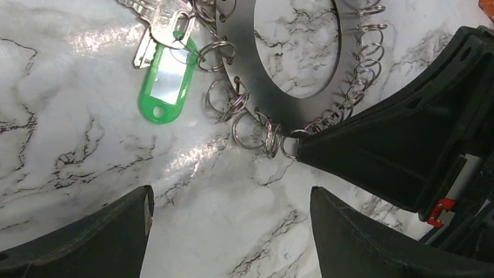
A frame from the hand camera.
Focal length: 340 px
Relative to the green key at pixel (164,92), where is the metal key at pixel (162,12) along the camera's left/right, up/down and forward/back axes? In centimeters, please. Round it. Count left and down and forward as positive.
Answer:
+0, -4, -1
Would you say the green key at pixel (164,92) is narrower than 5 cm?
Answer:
Yes
